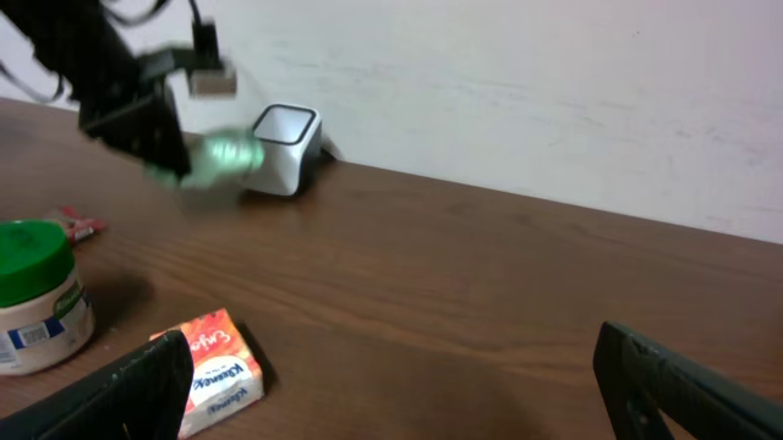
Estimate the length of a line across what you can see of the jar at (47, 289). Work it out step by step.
True size ≈ 9.5 cm
Edges: (47, 221), (47, 366)
Size in pixels = 366 - 221 = 145 px
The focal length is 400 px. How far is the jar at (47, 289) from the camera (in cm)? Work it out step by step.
Depth = focal length · true size / size in pixels = 400 · 9.5 / 145 = 26.2 cm
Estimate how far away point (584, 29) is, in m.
0.489
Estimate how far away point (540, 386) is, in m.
0.296
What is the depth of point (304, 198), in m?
0.511
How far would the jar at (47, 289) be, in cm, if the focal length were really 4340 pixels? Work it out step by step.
Depth = focal length · true size / size in pixels = 4340 · 9.5 / 145 = 284.3 cm
